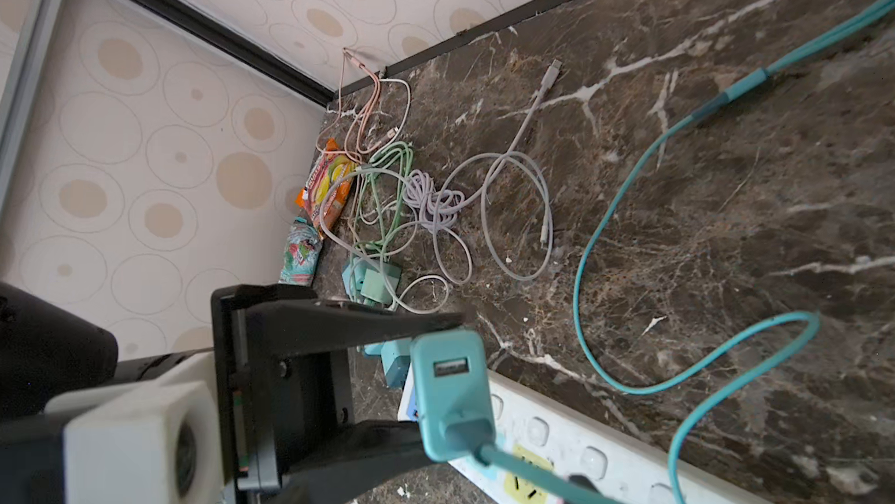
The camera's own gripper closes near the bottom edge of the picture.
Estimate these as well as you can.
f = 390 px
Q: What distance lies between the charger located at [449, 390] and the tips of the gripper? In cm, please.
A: about 4.2 cm
